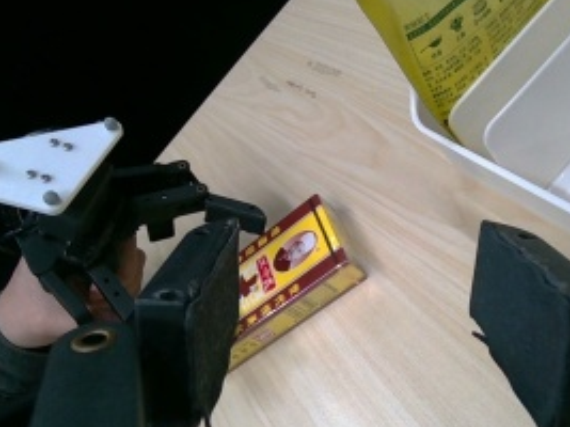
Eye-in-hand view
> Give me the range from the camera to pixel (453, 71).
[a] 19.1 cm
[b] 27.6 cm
[a] 19.1 cm
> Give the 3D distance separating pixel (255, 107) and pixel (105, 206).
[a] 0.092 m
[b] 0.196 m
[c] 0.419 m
[b] 0.196 m
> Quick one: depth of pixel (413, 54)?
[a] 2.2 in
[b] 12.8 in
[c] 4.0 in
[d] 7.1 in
[d] 7.1 in
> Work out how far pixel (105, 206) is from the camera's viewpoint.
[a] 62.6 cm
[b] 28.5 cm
[b] 28.5 cm
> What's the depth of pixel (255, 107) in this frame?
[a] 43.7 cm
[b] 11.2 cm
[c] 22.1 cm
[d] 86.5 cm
[a] 43.7 cm
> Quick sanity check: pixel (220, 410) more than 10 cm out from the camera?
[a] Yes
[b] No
[a] Yes
